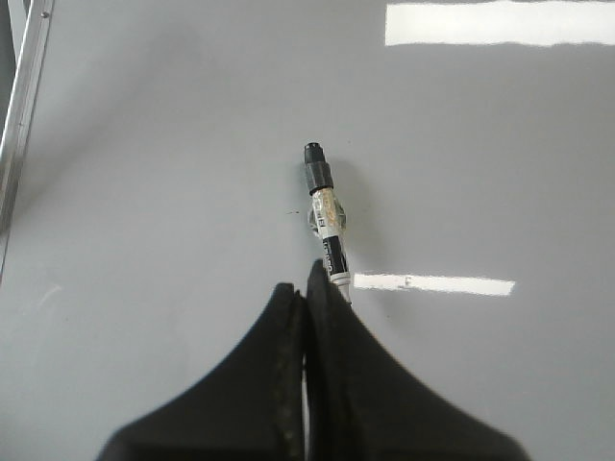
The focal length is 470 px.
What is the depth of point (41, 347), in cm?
36.4
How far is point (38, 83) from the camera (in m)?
0.42
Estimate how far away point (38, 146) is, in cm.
40.3
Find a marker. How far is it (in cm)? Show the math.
Pixel: (330, 218)
Endpoints: (312, 224), (344, 220)
Span in pixels = √((344 - 312)² + (224 - 220)²) = 32 px
Actual span ≈ 2.5 cm
Depth = focal length × actual span / span in pixels = 470 × 2.5 / 32 = 36.7 cm
